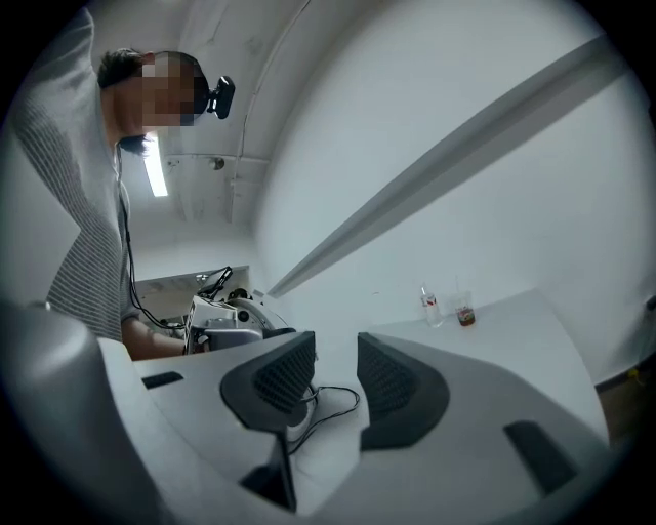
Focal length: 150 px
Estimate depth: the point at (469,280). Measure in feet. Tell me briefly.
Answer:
The depth is 2.0 feet.
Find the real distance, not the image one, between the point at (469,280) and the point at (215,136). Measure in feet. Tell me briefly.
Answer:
roughly 8.8 feet
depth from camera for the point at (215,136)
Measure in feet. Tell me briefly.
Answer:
Approximately 4.2 feet.
